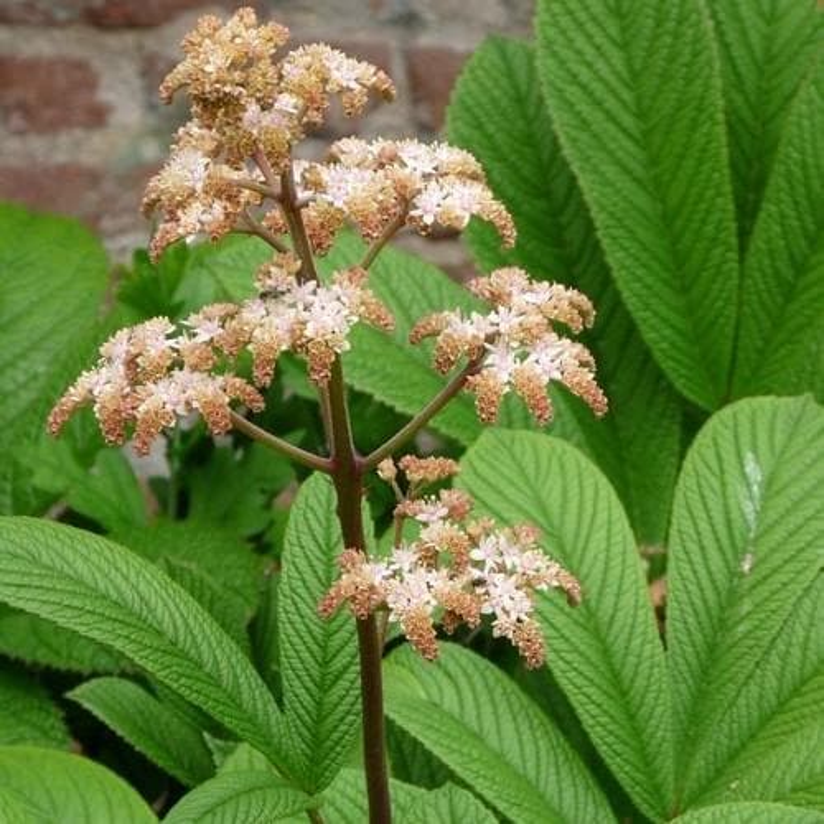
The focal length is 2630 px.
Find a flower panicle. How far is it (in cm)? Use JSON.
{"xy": [213, 348], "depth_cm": 126.9}
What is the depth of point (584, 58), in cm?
175.8
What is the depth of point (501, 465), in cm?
158.2
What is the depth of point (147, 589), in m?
1.386
